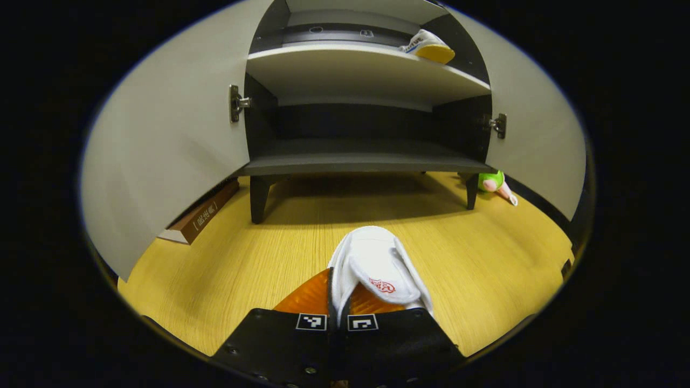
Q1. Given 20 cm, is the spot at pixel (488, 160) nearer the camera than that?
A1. No.

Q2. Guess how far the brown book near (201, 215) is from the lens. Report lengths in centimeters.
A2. Estimated at 25.7 cm.

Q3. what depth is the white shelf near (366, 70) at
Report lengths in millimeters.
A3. 227 mm or so.

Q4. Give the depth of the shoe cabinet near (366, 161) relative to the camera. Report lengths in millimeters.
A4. The camera is 247 mm from the shoe cabinet near (366, 161).

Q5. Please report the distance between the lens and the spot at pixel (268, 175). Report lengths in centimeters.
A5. It's about 27.6 cm away.

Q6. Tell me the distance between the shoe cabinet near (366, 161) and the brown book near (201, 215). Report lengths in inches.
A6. My estimate is 13.2 in.

